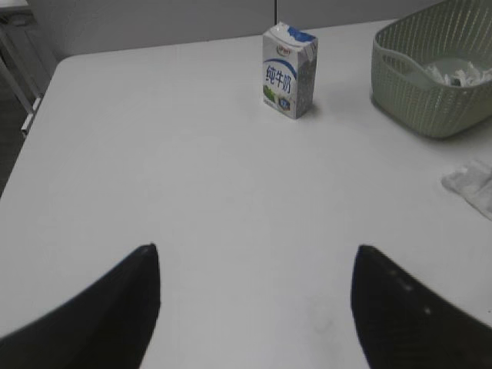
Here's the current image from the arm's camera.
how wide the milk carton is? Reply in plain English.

Something like 6.7 cm.

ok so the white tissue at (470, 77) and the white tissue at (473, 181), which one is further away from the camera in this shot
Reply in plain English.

The white tissue at (470, 77).

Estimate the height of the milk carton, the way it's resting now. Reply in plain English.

I'd say 10.4 cm.

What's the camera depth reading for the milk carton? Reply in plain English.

Looks like 45.0 cm.

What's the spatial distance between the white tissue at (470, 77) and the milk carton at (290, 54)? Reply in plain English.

Looks like 28.5 cm.

